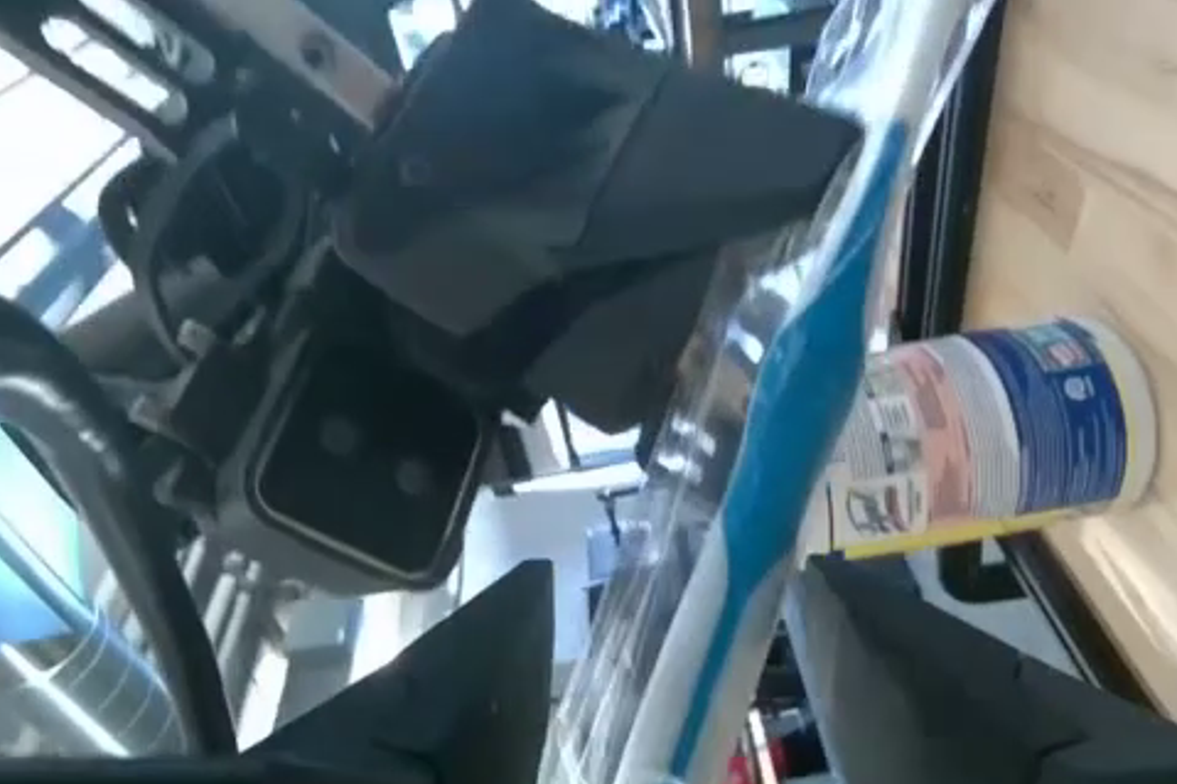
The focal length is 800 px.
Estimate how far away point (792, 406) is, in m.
0.090
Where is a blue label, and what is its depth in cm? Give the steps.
Position in the image: (1047, 360)
Edge pixels: (1030, 327), (1085, 506)
Apparent span = √((1085 − 1030)² + (506 − 327)²) = 187 px
True span ≈ 9.2 cm
Depth = focal length × true span ÷ apparent span = 800 × 9.2 ÷ 187 = 39.4 cm
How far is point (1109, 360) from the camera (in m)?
0.377
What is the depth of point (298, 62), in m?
0.131
